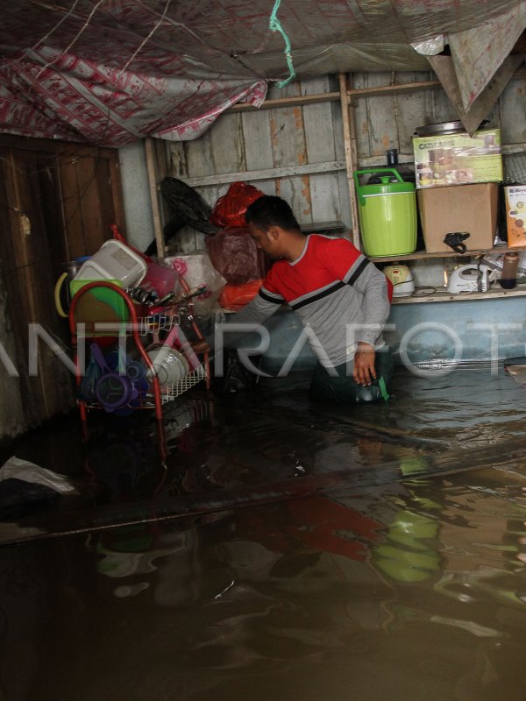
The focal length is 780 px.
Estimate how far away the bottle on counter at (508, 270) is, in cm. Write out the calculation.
Endpoints: (510, 251), (507, 289)
Physical size ≈ 28.8 cm
Size in the image = √((510 - 507)² + (289 - 251)²) = 38 px
Depth = focal length · physical size / size in the image = 780 · 28.8 / 38 = 591.2 cm
